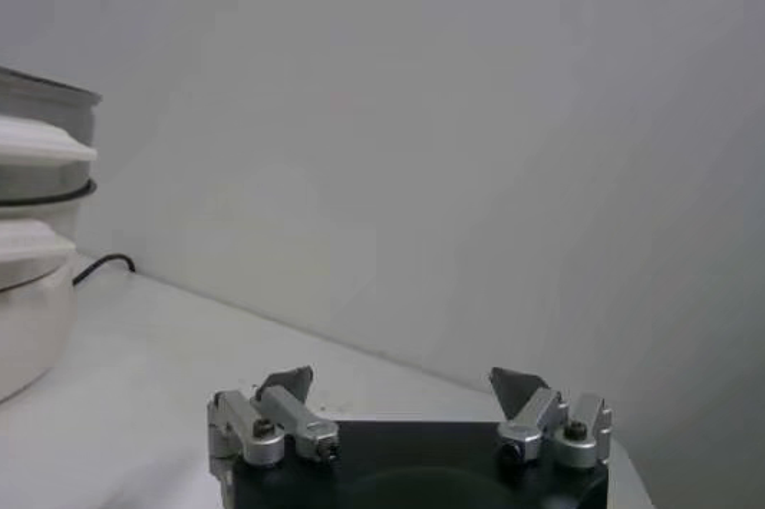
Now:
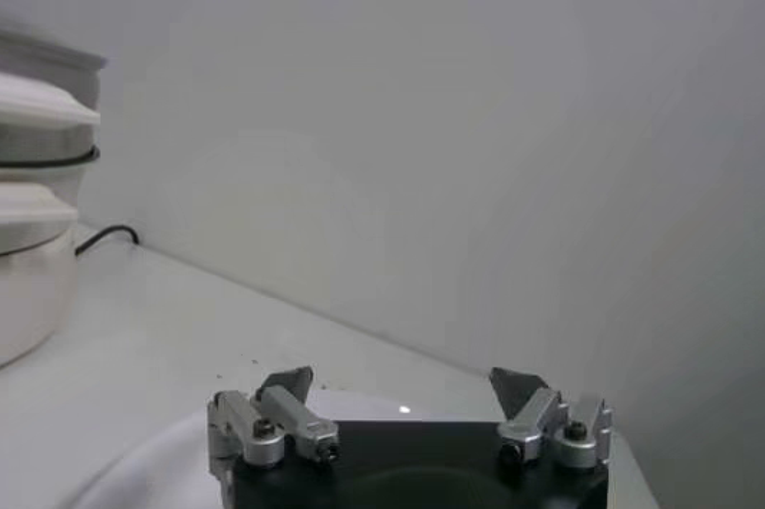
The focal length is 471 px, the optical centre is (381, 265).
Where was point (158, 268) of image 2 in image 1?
[156, 296]
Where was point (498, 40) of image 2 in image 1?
[481, 60]
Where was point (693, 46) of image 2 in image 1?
[670, 58]
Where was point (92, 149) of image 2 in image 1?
[88, 183]
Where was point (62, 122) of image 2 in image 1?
[58, 160]
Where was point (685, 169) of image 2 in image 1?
[669, 177]
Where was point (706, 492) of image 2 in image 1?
[713, 497]
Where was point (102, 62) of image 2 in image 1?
[97, 98]
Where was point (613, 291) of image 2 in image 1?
[607, 299]
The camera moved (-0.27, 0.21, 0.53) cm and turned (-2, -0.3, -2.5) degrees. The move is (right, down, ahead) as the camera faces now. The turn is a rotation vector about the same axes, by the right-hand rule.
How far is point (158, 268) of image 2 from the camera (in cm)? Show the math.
Match in image 1: (156, 296)
Lens distortion: small
Without the rotation = (156, 296) rotated by (2, 0.3, 2.5) degrees = (159, 270)
Shift in y = 270 − 268 = 2 px, too small to triangulate
Estimated depth ≈ 56.1 cm
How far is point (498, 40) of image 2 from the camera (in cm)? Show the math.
Match in image 1: (481, 60)
Lens distortion: small
Without the rotation = (481, 60) rotated by (2, 0.3, 2.5) degrees = (495, 45)
Shift in y = 45 − 40 = 5 px, too small to triangulate
Estimated depth ≈ 46.6 cm
